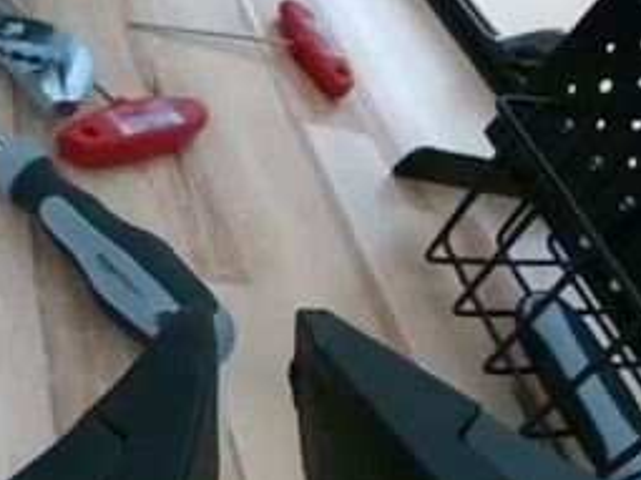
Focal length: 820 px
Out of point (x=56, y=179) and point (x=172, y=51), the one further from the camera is point (x=172, y=51).
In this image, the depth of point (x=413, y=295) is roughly 36.2 centimeters.
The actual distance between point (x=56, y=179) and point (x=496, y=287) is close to 21.4 centimeters.
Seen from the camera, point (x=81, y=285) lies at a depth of 26.6 centimeters.
